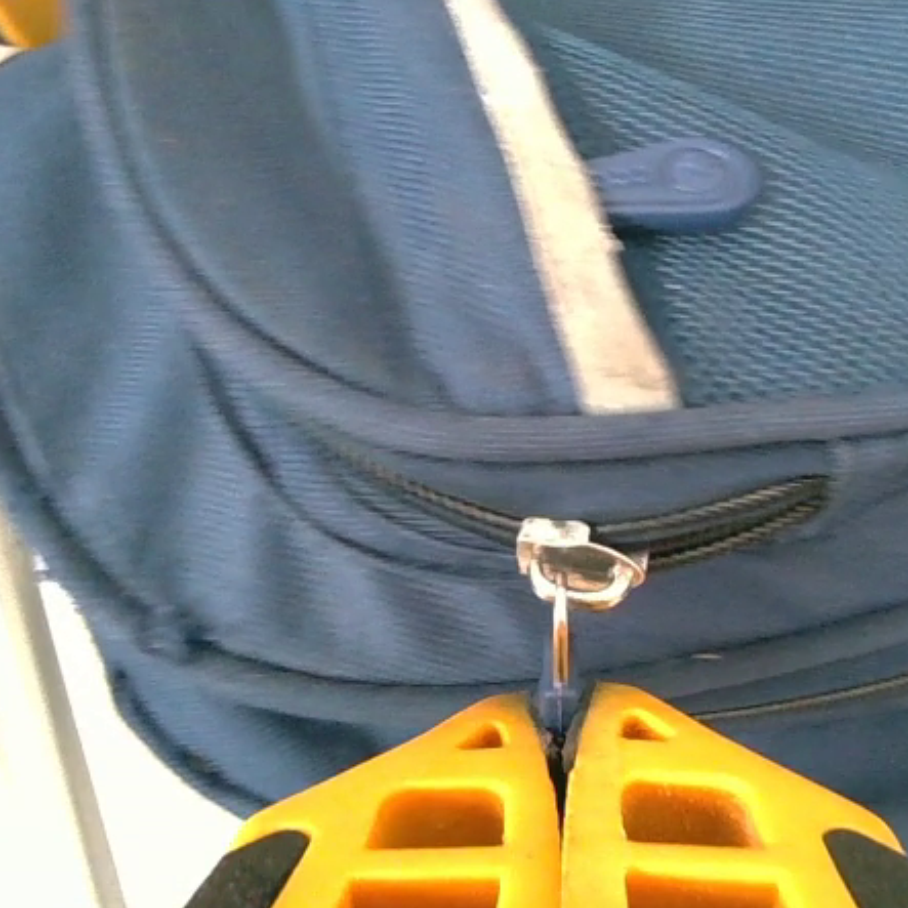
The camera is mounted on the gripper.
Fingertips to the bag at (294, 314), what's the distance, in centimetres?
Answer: around 5.8 cm
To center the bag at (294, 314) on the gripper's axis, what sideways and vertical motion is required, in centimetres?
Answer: left 3.2 cm / up 4.4 cm
